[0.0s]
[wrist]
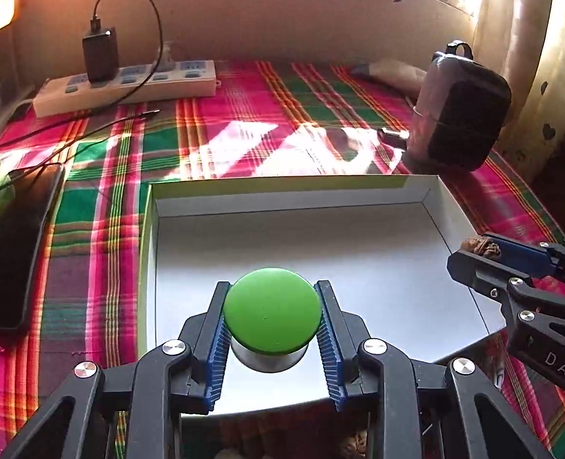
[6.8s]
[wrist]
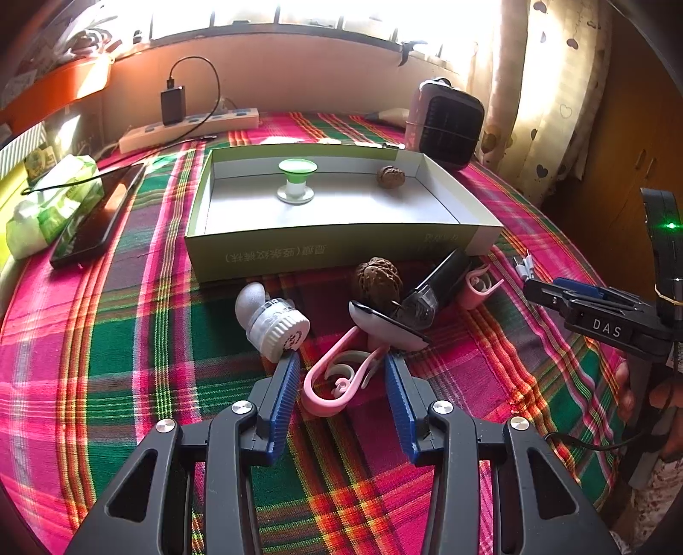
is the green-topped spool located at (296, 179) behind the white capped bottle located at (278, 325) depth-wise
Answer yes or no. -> yes
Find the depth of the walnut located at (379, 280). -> approx. 14.0 cm
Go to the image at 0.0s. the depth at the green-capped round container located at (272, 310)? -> approx. 9.8 cm
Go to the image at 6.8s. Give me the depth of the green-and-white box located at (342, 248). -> approx. 16.0 cm
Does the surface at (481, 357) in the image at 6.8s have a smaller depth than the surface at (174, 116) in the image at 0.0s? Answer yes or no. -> yes
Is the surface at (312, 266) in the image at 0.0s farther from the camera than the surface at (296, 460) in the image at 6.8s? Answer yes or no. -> yes
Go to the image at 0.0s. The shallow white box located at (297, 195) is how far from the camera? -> approx. 22.3 cm
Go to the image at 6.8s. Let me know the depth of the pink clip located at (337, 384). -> approx. 11.7 cm
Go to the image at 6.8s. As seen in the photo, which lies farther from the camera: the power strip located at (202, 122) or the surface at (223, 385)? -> the power strip located at (202, 122)
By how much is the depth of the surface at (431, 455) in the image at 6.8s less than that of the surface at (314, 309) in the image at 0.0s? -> 3.6 cm
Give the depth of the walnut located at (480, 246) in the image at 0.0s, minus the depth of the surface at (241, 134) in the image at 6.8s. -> -19.1 cm
